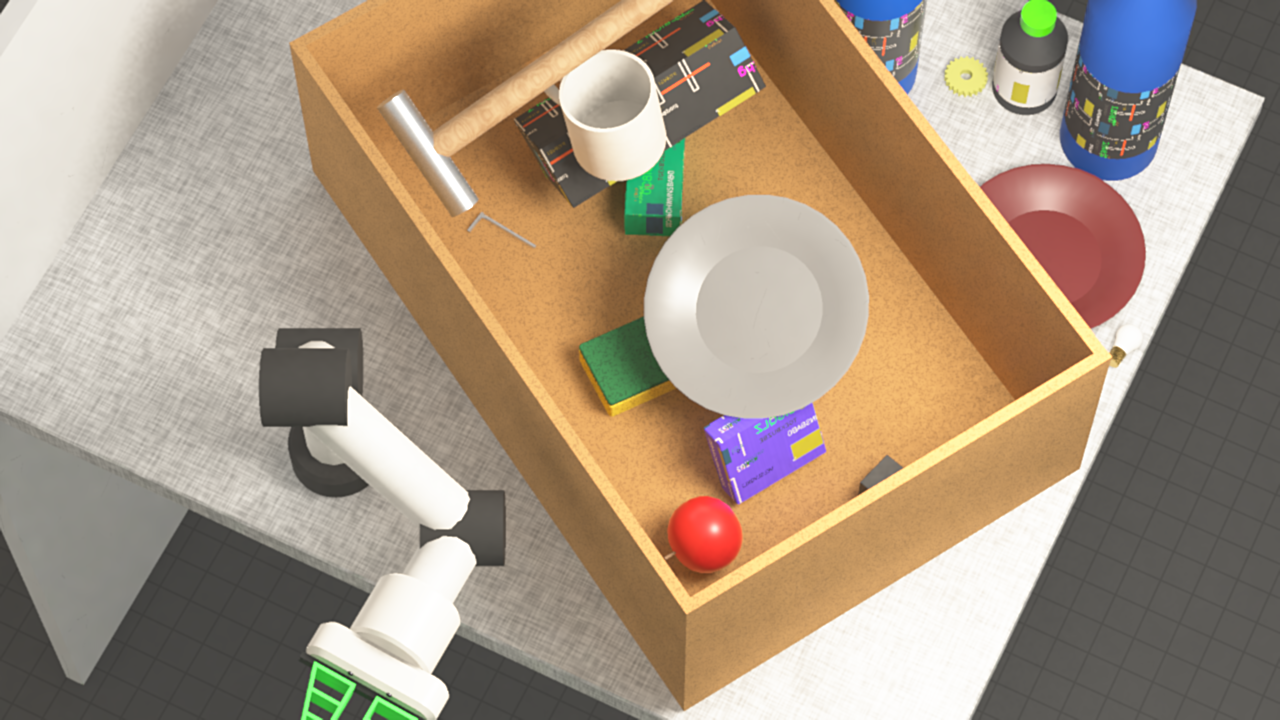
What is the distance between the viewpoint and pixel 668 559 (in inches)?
112.06

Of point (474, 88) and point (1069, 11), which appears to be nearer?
point (474, 88)

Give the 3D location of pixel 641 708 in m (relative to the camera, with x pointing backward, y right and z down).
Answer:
(-2.794, 0.001, 0.286)

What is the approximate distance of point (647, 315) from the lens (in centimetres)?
284.7

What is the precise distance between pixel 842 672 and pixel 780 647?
0.182 feet

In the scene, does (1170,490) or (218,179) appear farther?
(1170,490)

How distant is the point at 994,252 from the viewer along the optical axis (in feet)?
9.081

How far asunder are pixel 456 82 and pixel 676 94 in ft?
0.693

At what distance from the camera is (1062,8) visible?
3891 mm

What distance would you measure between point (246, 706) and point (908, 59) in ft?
3.451

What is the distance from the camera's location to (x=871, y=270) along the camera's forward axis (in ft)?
9.719

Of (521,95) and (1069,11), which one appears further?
(1069,11)

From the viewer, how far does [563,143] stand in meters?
2.908

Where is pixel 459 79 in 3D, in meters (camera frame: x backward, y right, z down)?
(-3.007, -0.159, -0.247)

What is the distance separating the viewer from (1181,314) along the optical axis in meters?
3.723

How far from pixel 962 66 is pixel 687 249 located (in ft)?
1.166

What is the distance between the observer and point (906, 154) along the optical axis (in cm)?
283.3

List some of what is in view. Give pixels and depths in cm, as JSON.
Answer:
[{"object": "hammer", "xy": [501, 102], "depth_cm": 281.0}, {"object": "plate", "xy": [756, 306], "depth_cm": 285.0}]
